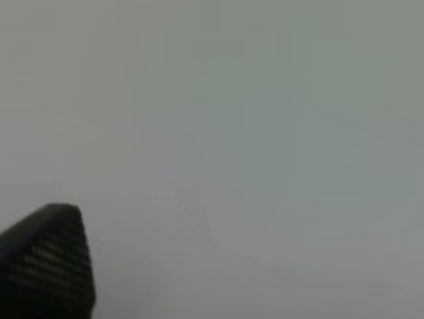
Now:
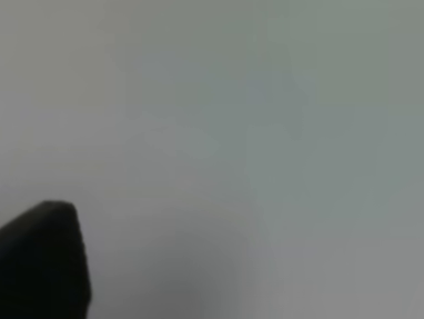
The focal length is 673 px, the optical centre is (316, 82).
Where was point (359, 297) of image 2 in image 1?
[374, 34]
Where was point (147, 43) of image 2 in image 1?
out of view
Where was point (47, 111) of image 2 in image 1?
out of view
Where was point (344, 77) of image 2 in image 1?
out of view
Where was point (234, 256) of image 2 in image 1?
out of view
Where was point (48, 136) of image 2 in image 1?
out of view
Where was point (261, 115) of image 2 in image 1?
out of view
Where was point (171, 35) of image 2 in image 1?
out of view
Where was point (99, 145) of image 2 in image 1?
out of view
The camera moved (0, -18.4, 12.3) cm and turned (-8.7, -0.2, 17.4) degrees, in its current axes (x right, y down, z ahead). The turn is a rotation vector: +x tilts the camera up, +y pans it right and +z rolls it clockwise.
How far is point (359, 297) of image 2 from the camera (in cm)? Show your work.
In image 1: (374, 34)
Lens distortion: small
With the camera's turn undone = (374, 34) rotated by (8.7, 0.2, -17.4) degrees = (345, -85)
Parallax in y = -85 − 297 = -382 px
Pixels from centre = -85 − 82 = -167 px
Depth = (focal length × move down − pixels from centre × move ahead) / parallax = (673 × (-18.4) − (-167) × 12.3) / (-382) = (-12383.2 − (-2054.1)) / (-382) = -10329.1 / (-382) = 27.0 cm
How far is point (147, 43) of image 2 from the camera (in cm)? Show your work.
In image 1: out of view, so can't triangulate
Depth by eye ≈ 35.5 cm
